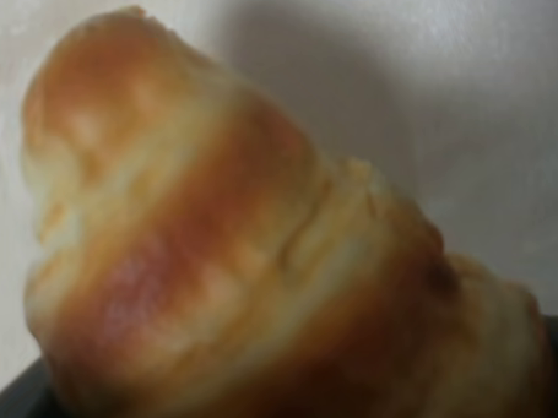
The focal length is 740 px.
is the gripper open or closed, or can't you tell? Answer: can't tell from this view
At what distance from the camera does the croissant at (253, 293) appear? Answer: about 0.086 metres
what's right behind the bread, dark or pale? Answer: The bread is in front of a pale, plain surface.
How much distance separates the camera from the spot at (472, 85)? Answer: about 0.166 metres
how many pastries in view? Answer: just one
